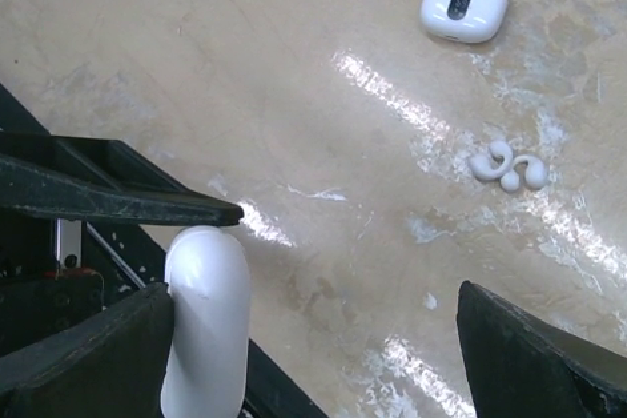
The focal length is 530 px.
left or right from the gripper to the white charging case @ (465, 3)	Right.
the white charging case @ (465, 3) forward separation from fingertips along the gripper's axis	24.1 centimeters.
